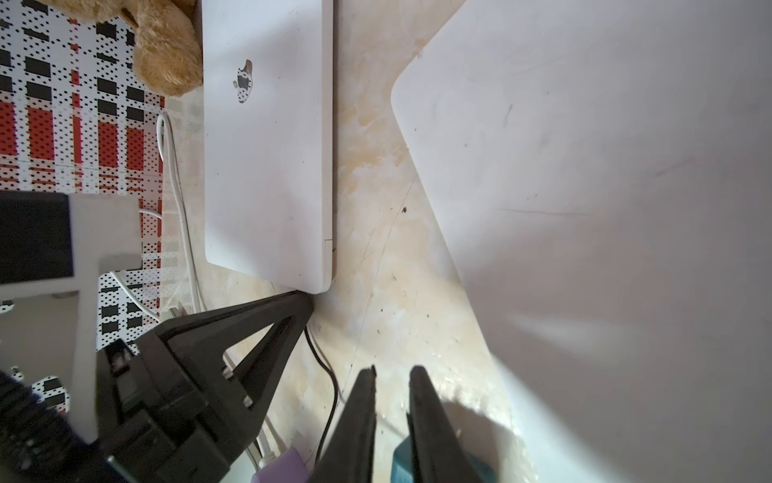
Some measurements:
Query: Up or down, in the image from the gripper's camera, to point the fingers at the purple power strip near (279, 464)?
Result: down
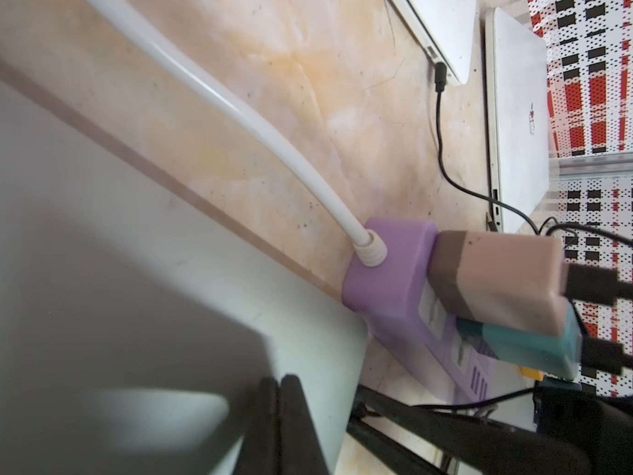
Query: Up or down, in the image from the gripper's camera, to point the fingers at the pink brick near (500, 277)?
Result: up
